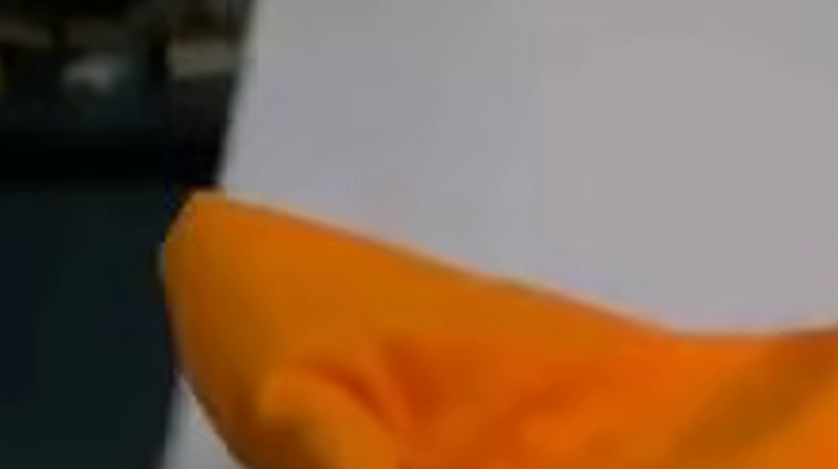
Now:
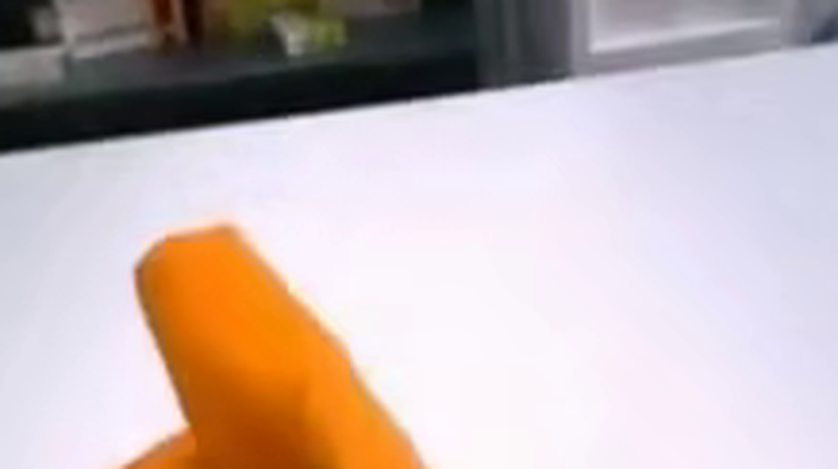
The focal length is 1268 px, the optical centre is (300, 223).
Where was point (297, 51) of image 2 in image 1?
out of view
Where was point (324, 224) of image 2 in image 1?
[713, 23]
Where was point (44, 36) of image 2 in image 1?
out of view
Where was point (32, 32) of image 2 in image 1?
out of view
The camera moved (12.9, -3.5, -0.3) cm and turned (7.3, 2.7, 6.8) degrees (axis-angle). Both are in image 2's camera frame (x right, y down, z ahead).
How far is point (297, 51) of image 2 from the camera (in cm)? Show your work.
Same point in image 1: out of view, so can't triangulate
Depth ≈ 169.2 cm
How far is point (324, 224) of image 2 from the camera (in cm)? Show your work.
Same point in image 1: (713, 23)
Lens distortion: small
With the camera's turn undone = (713, 23) rotated by (-7.3, -2.7, -6.8) degrees = (626, 145)
Parallax in x = 626 − 324 = 302 px
Pixels from centre = 626 − 300 = 326 px
Depth = (focal length × move right − pixels from centre × move ahead) ÷ parallax = (1268 × 12.9 − 326 × (-0.3)) ÷ 302 = (16357.2 − (-97.8)) ÷ 302 = 16455 ÷ 302 = 54.5 cm
